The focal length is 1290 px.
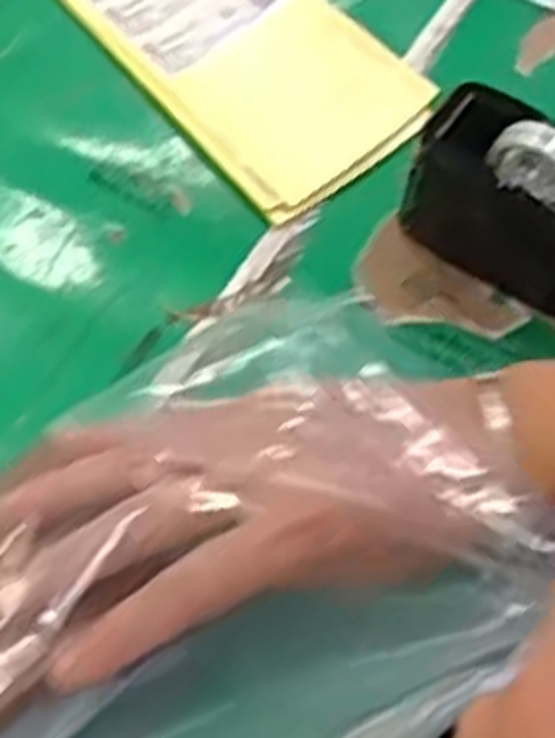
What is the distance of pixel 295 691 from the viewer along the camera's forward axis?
1.428 ft

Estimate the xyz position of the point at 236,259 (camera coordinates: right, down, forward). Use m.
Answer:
(-0.017, -0.046, 0.537)

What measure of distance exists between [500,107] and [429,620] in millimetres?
197

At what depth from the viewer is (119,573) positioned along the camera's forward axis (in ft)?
1.362

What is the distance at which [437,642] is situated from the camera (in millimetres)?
422

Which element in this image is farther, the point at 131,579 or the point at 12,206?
the point at 12,206

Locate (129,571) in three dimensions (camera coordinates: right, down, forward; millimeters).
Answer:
(-47, 64, 415)

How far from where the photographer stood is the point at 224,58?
574 mm

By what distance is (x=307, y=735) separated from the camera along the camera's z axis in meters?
0.432

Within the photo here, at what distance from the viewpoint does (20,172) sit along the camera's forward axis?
56.3 cm

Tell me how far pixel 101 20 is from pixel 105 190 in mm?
93

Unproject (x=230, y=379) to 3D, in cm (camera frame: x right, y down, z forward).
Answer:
(-1.6, 0.3, 43.9)

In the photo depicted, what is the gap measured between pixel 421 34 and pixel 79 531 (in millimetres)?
292

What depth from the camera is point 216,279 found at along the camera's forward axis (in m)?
0.534

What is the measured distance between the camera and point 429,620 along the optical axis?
425 millimetres

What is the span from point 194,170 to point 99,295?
0.070 meters

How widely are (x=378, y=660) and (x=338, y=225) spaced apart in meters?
0.189

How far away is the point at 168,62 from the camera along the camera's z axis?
587 mm

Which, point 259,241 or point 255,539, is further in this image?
point 259,241

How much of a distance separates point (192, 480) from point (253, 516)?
0.023 meters
